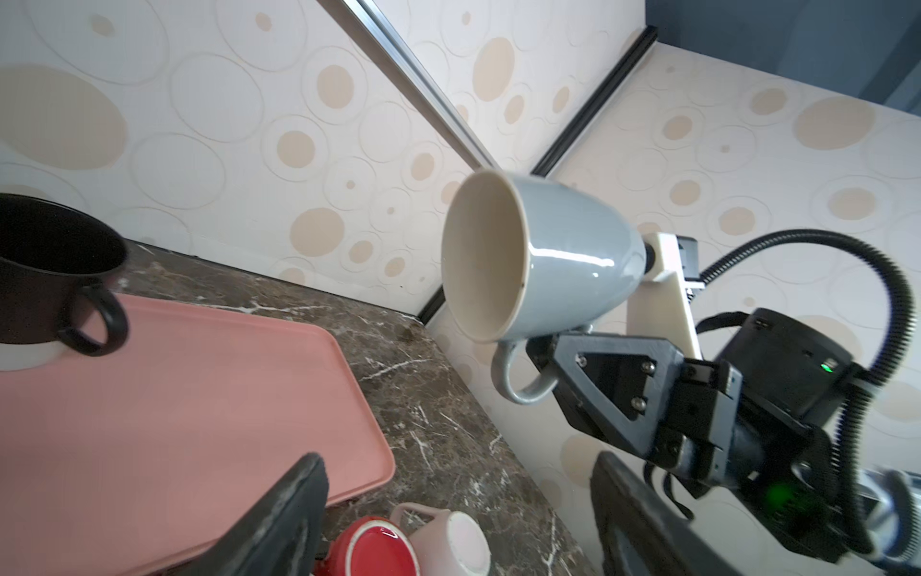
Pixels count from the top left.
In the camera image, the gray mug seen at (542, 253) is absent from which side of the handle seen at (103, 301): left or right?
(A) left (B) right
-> (A) left
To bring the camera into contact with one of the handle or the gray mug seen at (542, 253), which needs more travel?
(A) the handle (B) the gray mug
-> (A) the handle
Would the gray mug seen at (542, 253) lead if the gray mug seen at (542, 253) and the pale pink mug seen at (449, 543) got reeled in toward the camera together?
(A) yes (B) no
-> (A) yes
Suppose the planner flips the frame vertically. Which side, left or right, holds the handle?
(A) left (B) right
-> (A) left
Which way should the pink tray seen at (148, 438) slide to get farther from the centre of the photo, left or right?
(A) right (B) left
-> (B) left
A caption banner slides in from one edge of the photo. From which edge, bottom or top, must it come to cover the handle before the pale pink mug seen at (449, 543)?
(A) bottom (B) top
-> (B) top
